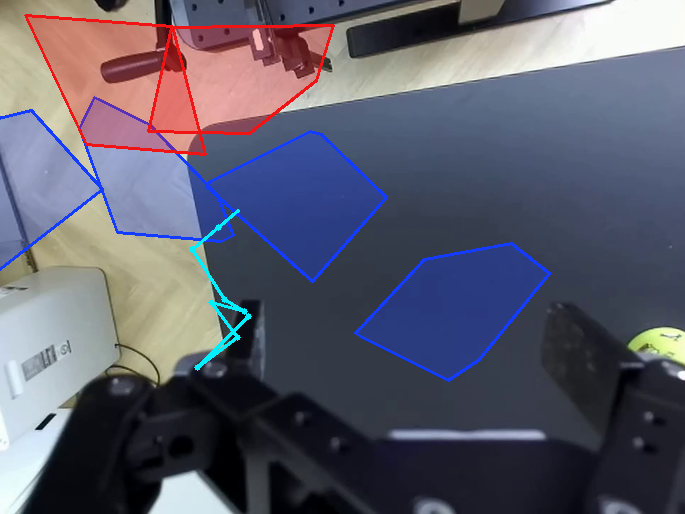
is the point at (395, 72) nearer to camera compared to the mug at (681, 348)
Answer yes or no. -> no
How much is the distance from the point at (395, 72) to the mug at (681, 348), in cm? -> 92.1 centimetres
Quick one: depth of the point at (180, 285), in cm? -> 159.9 centimetres
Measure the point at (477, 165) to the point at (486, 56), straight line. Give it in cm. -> 72.5 centimetres
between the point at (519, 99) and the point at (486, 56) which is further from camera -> the point at (486, 56)
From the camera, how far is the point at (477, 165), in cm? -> 63.5 centimetres
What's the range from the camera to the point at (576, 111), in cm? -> 59.9 centimetres
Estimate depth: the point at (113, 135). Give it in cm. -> 150.4 centimetres
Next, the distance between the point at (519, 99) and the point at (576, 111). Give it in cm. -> 6.2 centimetres
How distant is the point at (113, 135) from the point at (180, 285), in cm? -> 48.8 centimetres
